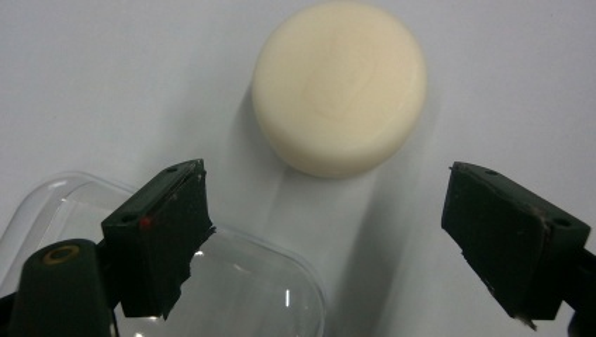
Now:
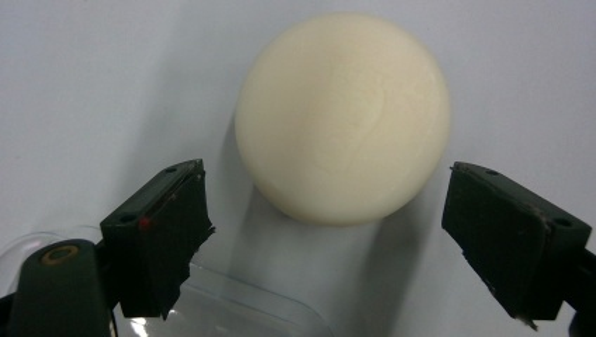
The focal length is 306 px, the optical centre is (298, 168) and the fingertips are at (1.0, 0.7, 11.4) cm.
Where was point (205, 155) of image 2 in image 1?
[224, 119]
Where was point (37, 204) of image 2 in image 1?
[67, 155]
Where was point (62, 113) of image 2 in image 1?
[99, 82]
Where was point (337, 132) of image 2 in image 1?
[335, 88]
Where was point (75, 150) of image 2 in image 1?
[107, 114]
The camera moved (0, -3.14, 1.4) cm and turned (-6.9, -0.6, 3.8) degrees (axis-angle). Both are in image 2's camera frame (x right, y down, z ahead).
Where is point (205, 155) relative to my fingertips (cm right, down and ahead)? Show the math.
Match in image 1: (224, 119)
Lens distortion: small
Without the rotation = (224, 119) rotated by (6.9, 0.6, -3.8) degrees = (221, 86)
Shift in y = 86 − 155 = -69 px
Pixels from centre = 86 − 168 = -82 px
Depth = (focal length × move down − pixels from centre × move ahead) / shift = (306 × (-3.14) − (-82) × 1.4) / (-69) = (-960.84 − (-114.8)) / (-69) = -846.04 / (-69) = 12.3 cm
Right of the camera = (x − centre x) × depth / focal length = (205 − 298) × 12.3 / 306 = -3.7 cm
Down from the camera = (y − centre y) × depth / focal length = (155 − 168) × 12.3 / 306 = -0.5 cm
From the fingertips = (right, down, depth) − fingertips = (-3.7, -0.5, 12.3) − (1.0, 0.7, 11.4) = (-4.7, -1.2, 0.9) cm
Would the fingertips close on that exact spot? maybe
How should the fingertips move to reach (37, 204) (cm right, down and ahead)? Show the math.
Match in image 1: (67, 155)
Lens distortion: small
Without the rotation = (67, 155) rotated by (6.9, 0.6, -3.8) degrees = (68, 133)
Shift in y = 133 − 204 = -71 px
Pixels from centre = 133 − 168 = -35 px
Depth = (focal length × move down − pixels from centre × move ahead) / shift = (306 × (-3.14) − (-35) × 1.4) / (-71) = (-960.84 − (-49)) / (-71) = -911.84 / (-71) = 12.8 cm
Right of the camera = (x − centre x) × depth / focal length = (37 − 298) × 12.8 / 306 = -10.9 cm
Down from the camera = (y − centre y) × depth / focal length = (204 − 168) × 12.8 / 306 = 1.5 cm
From the fingertips = (right, down, depth) − fingertips = (-10.9, 1.5, 12.8) − (1.0, 0.7, 11.4) = (-11.9, 0.8, 1.4) cm
Would the fingertips close on that exact spot? no
